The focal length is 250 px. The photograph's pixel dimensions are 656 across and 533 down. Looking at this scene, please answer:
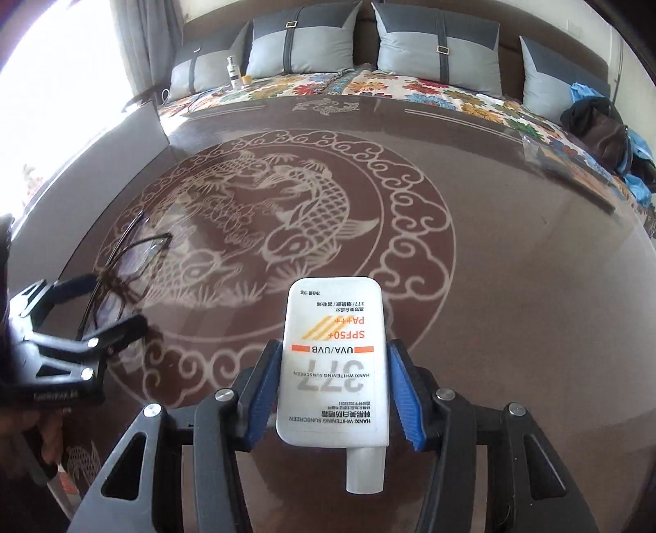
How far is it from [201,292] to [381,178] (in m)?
0.171

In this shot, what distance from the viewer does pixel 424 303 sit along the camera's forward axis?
13.7 centimetres

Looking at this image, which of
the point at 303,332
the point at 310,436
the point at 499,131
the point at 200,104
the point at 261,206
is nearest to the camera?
the point at 310,436

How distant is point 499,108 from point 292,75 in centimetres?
85.2

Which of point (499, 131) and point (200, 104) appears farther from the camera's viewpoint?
point (200, 104)

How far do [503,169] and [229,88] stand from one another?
3.943ft

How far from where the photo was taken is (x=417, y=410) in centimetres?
6.6

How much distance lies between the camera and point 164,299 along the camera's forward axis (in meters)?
0.151

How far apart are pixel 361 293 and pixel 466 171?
0.625 ft

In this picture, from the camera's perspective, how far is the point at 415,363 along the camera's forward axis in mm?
119

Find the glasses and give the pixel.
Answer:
(122, 270)

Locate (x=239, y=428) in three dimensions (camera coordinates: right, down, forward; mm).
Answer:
(-27, 42, 61)

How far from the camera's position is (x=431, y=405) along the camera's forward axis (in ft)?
0.220

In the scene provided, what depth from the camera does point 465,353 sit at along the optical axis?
0.119m

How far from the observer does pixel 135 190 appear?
10.00 inches

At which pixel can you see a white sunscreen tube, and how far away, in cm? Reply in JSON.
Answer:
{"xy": [335, 361], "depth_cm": 10.3}

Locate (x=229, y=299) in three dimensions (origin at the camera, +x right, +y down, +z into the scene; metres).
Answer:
(-0.064, 0.011, 0.148)

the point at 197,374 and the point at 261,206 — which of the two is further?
the point at 261,206

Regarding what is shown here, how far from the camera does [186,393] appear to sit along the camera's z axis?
0.378 ft
